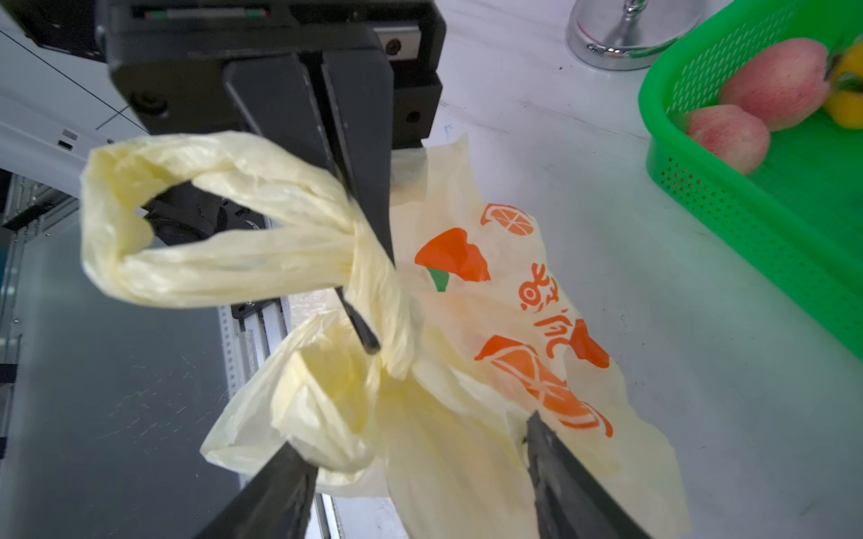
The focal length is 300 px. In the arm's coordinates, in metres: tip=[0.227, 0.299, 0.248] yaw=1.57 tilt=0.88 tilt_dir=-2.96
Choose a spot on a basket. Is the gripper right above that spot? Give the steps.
Basket: pixel (770, 224)
Where the gripper would land: (470, 417)
Error right in the picture ≈ 0.224 m
Error up in the picture ≈ 0.122 m
Picture right, in the arm's axes = (cos(yaw), sin(yaw)) = (cos(1.57), sin(1.57)) = (0.001, 1.000)
Picture up, in the arm's axes = (-sin(yaw), cos(yaw)) = (-1.000, 0.001)
Move = error right · picture right + error up · picture up = 0.224 · (0.001, 1.000) + 0.122 · (-1.000, 0.001) = (-0.122, 0.224) m
Goal = tip + move = (0.227, 0.299) + (-0.122, 0.224) = (0.105, 0.523) m
Length of the move = √((-0.122)² + 0.224²) = 0.255 m
Lined up (within 0.02 m)? 0.255 ≥ 0.02, so no
